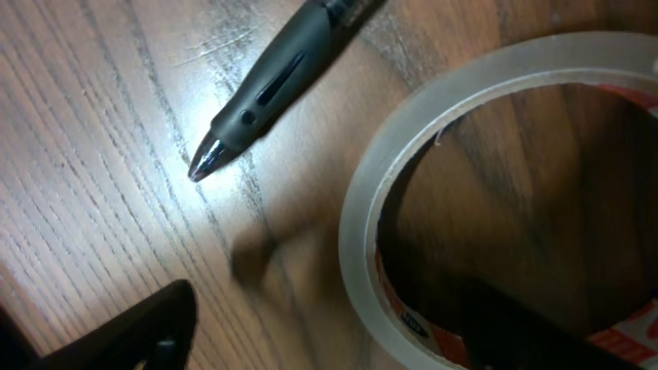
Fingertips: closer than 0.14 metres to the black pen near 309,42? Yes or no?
Yes

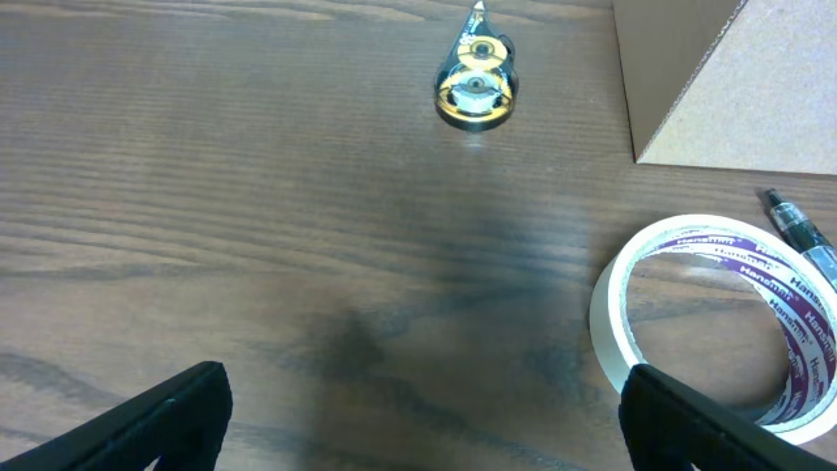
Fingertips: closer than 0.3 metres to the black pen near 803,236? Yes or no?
Yes

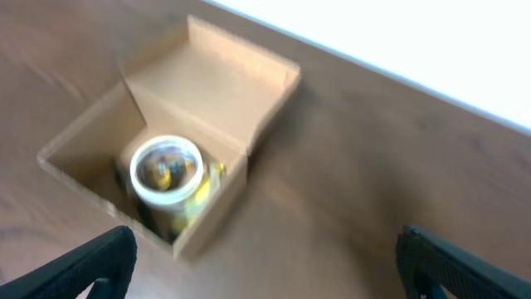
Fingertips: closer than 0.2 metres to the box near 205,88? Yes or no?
No

